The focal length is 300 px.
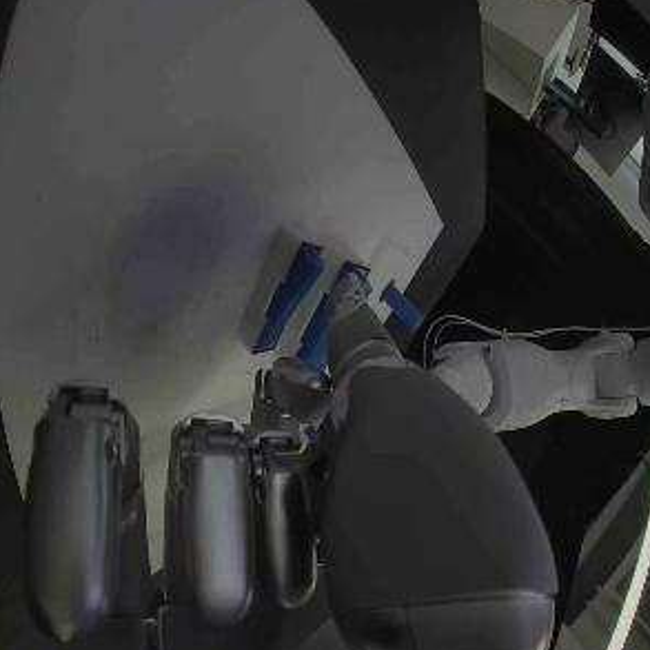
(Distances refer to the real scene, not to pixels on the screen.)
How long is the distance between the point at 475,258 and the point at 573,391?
2.924ft

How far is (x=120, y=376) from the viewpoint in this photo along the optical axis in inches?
4.11

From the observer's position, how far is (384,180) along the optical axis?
192 millimetres

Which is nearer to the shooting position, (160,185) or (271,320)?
(160,185)

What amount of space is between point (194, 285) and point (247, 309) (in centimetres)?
4.1

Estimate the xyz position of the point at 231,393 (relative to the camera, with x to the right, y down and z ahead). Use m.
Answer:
(-0.061, 0.035, 0.186)

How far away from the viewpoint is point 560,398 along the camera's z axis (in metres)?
0.39

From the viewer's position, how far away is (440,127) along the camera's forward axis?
21.5 cm

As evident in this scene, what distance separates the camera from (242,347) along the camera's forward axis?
17.0 cm

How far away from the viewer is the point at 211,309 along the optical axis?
13.3cm

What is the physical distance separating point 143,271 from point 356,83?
0.366 feet

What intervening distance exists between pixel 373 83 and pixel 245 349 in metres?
0.14

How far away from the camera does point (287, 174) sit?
125mm

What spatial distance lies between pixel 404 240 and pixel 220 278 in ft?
0.66

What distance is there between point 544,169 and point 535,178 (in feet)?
0.25

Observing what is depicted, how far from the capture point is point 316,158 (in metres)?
0.13

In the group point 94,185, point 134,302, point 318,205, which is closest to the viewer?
point 94,185

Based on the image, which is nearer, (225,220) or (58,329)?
(58,329)

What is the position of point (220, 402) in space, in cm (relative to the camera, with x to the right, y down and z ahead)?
(-6.8, 3.9, 18.1)

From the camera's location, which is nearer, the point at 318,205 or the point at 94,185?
the point at 94,185

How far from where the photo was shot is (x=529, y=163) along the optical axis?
4.019 ft

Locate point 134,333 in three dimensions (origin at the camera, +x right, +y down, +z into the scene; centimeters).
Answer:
(-7.4, 0.0, 10.2)

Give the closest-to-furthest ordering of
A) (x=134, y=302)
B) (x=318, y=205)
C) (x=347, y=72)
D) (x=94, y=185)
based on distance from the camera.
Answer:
(x=94, y=185), (x=134, y=302), (x=347, y=72), (x=318, y=205)
